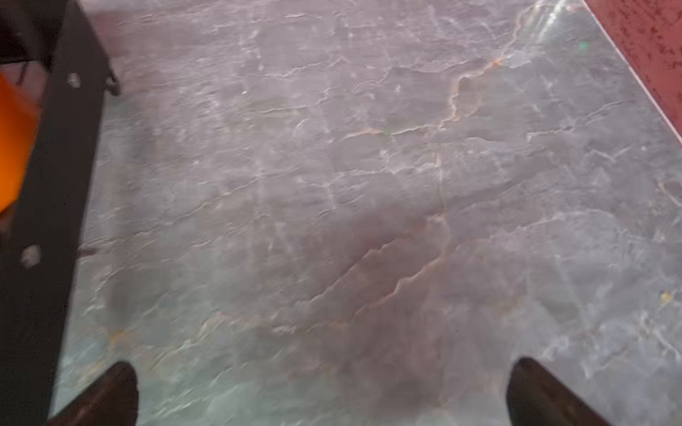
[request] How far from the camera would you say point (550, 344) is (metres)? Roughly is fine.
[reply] Around 0.21 metres.
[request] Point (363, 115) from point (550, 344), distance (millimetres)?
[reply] It comes to 163 millimetres.
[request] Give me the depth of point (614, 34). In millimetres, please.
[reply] I'd say 378 millimetres.
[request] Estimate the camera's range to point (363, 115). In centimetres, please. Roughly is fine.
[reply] Around 26 centimetres.
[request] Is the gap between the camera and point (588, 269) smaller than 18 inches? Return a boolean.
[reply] true
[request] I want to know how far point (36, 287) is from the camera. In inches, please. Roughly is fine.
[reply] Roughly 6 inches from the viewpoint.
